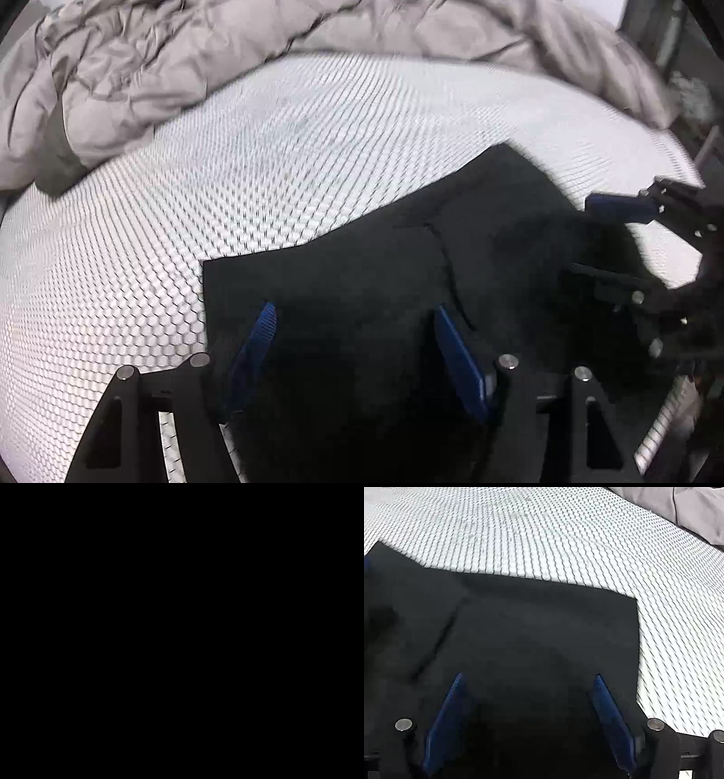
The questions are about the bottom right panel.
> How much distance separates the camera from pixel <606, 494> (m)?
about 0.409 metres
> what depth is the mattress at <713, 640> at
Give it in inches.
about 8.6 inches
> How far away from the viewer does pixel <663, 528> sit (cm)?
about 35.5 centimetres
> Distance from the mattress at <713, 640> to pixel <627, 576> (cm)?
about 12.6 centimetres
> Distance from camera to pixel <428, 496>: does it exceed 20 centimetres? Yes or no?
yes
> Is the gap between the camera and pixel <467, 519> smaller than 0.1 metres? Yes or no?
no
